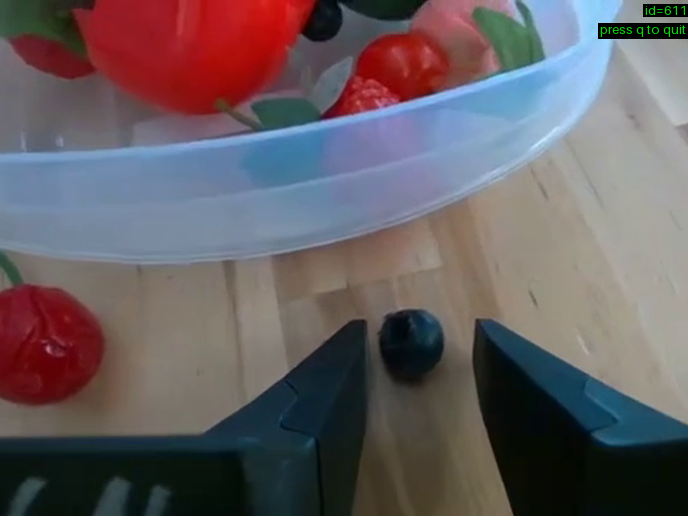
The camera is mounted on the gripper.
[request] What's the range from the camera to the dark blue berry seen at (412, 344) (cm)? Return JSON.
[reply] {"value_cm": 10.5}
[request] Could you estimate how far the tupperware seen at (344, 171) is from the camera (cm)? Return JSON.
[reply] {"value_cm": 8.2}
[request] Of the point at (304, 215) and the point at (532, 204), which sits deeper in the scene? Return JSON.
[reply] {"value": "point at (532, 204)"}
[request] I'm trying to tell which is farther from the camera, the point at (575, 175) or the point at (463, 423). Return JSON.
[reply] {"value": "point at (575, 175)"}
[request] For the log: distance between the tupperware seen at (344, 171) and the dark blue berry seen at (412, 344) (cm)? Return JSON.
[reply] {"value_cm": 4.4}
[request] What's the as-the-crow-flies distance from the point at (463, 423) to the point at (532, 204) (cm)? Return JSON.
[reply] {"value_cm": 6.5}
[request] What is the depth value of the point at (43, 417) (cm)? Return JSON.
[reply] {"value_cm": 11.0}
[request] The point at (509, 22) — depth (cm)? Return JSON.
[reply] {"value_cm": 10.2}
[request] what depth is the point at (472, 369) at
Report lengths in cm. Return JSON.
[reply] {"value_cm": 11.1}
